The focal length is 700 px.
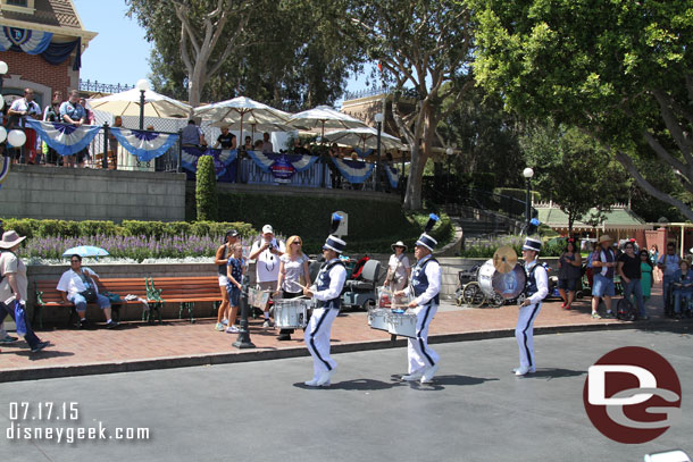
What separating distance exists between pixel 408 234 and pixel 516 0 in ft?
35.8

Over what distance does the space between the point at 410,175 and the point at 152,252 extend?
52.5 ft

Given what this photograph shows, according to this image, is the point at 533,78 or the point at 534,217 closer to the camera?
the point at 533,78

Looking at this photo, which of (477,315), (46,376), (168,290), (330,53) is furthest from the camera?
(330,53)

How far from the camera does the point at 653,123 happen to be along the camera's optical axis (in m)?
20.3

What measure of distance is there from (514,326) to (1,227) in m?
10.4

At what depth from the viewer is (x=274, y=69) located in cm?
4162

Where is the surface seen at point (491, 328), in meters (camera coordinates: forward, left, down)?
(14.33, -2.97, 2.01)

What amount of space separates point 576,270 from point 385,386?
10.8 meters

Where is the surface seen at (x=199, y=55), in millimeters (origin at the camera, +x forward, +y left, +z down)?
(30094, 6346, -7596)

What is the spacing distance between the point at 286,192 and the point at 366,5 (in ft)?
29.9

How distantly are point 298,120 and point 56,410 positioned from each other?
738 inches

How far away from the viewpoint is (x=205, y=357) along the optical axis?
34.3 ft

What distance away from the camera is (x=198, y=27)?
3381 centimetres

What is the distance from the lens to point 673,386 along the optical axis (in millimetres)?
8688

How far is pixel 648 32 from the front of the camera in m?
15.2

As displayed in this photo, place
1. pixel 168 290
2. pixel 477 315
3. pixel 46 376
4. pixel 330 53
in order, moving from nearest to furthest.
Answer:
pixel 46 376 < pixel 168 290 < pixel 477 315 < pixel 330 53

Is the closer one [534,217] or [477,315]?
[477,315]

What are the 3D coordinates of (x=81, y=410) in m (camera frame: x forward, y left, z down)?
(7.50, 2.85, 1.93)

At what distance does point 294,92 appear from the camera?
5103 centimetres

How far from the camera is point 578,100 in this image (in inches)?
623

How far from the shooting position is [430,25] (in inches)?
1073

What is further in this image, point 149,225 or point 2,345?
point 149,225
